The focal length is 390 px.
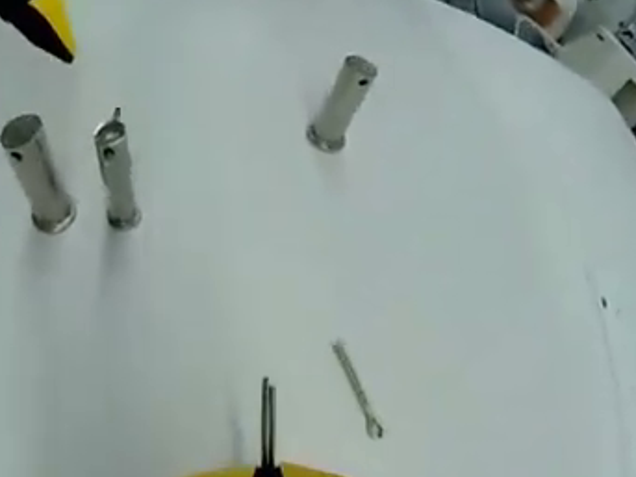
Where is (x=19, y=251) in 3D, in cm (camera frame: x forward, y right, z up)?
(15.8, -14.9, -0.2)

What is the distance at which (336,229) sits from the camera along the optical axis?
228 mm

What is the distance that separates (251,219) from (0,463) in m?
0.18

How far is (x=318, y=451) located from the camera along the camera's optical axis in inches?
6.43

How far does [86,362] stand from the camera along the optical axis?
0.15m

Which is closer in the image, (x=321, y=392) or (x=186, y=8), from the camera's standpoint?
(x=321, y=392)

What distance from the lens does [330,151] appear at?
25.6 cm

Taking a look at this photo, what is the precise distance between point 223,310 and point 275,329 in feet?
0.09

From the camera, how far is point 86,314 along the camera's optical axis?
156mm

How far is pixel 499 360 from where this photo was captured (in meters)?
0.23

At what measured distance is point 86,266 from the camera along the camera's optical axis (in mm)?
167

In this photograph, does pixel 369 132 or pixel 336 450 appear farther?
pixel 369 132

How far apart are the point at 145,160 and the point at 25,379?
136 mm

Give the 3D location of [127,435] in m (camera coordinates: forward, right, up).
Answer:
(0.138, -0.080, -0.083)

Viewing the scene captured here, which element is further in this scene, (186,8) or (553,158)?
(553,158)

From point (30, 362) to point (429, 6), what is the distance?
1.992ft

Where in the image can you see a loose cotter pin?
[356, 386]

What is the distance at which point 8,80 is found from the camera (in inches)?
8.10
